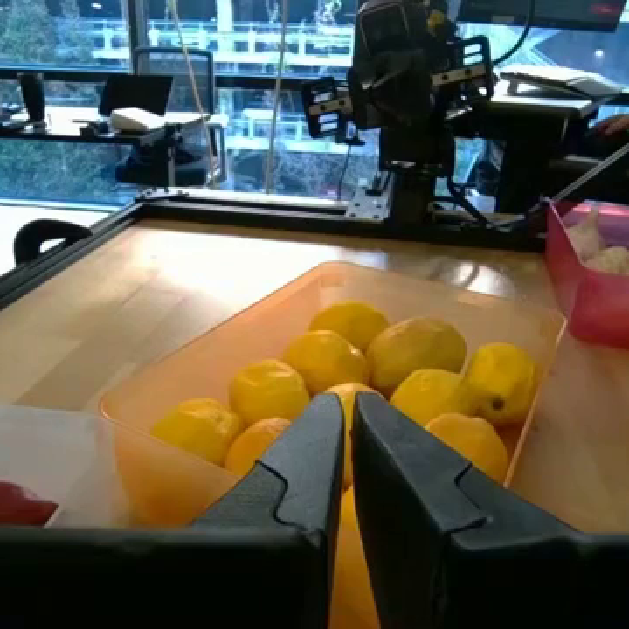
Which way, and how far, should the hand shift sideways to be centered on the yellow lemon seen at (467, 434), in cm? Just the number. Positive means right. 7.3
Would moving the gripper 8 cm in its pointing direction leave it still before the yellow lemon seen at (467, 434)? yes
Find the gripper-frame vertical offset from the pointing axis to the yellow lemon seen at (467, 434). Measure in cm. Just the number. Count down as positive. 9.1
